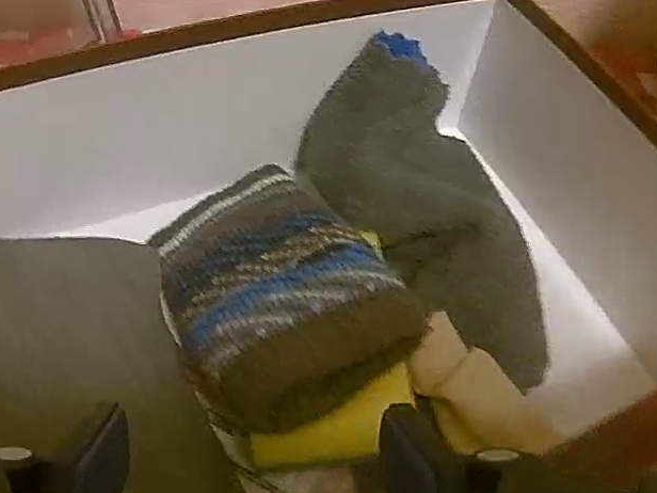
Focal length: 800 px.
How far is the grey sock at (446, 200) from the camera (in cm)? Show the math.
True size ≈ 15.5 cm
Endpoints: (334, 84), (537, 293)
Size in pixels = √((537 − 334)² + (293 − 84)²) = 291 px
Distance from the camera = focal length × true size / size in pixels = 800 × 15.5 / 291 = 42.6 cm
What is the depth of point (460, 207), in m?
0.390
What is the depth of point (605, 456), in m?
0.286
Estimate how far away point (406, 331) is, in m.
0.323
